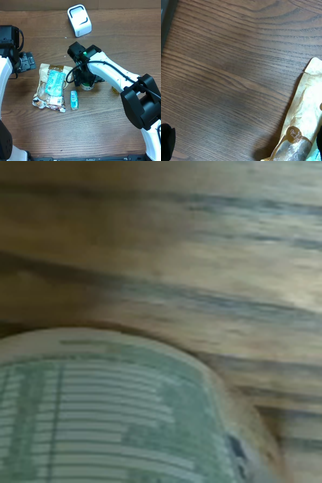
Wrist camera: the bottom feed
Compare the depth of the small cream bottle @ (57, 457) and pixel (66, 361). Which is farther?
pixel (66, 361)

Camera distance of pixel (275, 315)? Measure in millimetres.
108 millimetres

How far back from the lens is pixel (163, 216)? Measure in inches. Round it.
4 inches

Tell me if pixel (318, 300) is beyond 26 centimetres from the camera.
nope

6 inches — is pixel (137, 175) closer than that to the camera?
yep

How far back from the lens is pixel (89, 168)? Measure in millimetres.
97 millimetres

